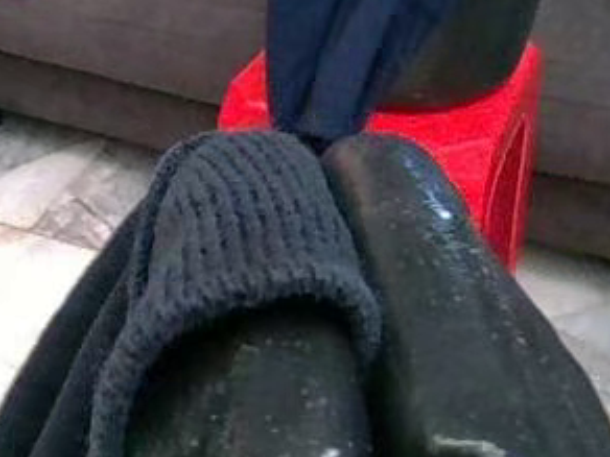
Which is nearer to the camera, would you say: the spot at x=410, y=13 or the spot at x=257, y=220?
the spot at x=257, y=220
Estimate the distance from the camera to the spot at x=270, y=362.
0.058 metres
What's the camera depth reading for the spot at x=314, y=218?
0.069 metres
